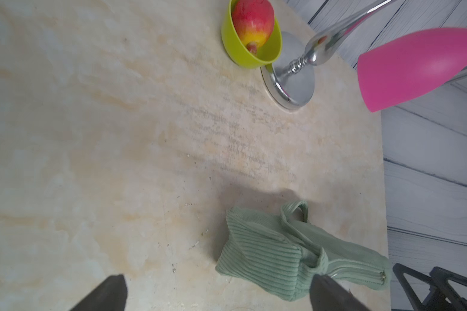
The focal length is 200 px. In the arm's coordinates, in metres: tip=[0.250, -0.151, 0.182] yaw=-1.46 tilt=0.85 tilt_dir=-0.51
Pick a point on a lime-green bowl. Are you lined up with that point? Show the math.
Lime-green bowl: pixel (268, 53)
Spot straight below the gripper: (132, 236)
Offset right in the image ≈ 0.200 m
Offset up in the image ≈ 0.282 m
Image right, in the arm's axes = (cos(yaw), sin(yaw)) = (cos(-1.46), sin(-1.46)) = (0.111, -0.994)
Image up, in the arm's axes = (-sin(yaw), cos(yaw)) = (0.994, 0.111)
Move = offset right × image right + offset up × image up = 0.200 × (0.111, -0.994) + 0.282 × (0.994, 0.111) = (0.303, -0.167) m
New position = tip + move = (0.250, -0.151) + (0.303, -0.167) = (0.553, -0.318) m
Length of the move = √(0.303² + (-0.167)²) = 0.346 m
Lined up (within 0.02 m)? 0.346 ≥ 0.02, so no
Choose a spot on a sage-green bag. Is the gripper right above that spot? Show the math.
Sage-green bag: pixel (278, 250)
Spot straight below the gripper: (132, 236)
Offset right in the image ≈ 0.120 m
Offset up in the image ≈ -0.009 m
Image right, in the arm's axes = (cos(yaw), sin(yaw)) = (cos(-1.46), sin(-1.46)) = (0.111, -0.994)
Image up, in the arm's axes = (-sin(yaw), cos(yaw)) = (0.994, 0.111)
Move = offset right × image right + offset up × image up = 0.120 × (0.111, -0.994) + (-0.009) × (0.994, 0.111) = (0.004, -0.120) m
New position = tip + move = (0.250, -0.151) + (0.004, -0.120) = (0.254, -0.271) m
Length of the move = √(0.004² + (-0.120)²) = 0.120 m
Lined up (within 0.02 m)? 0.120 ≥ 0.02, so no
